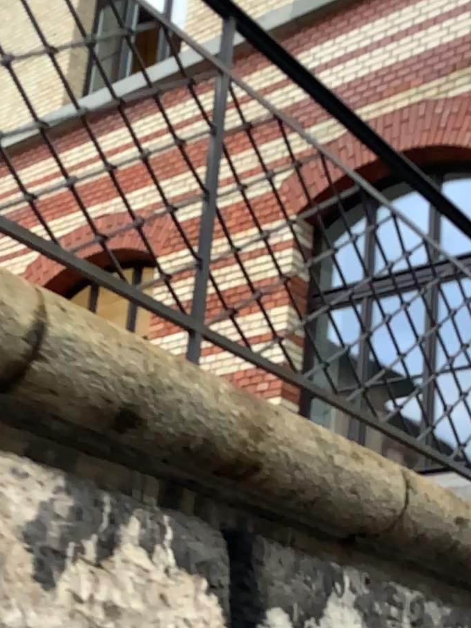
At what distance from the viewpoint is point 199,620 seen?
207 centimetres

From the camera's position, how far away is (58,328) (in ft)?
5.94

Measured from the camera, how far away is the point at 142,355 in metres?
1.98

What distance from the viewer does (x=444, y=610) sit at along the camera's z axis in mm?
2834

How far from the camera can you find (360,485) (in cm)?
241

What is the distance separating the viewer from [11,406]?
6.14 feet

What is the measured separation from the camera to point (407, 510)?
256cm

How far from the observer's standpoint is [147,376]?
1.95m
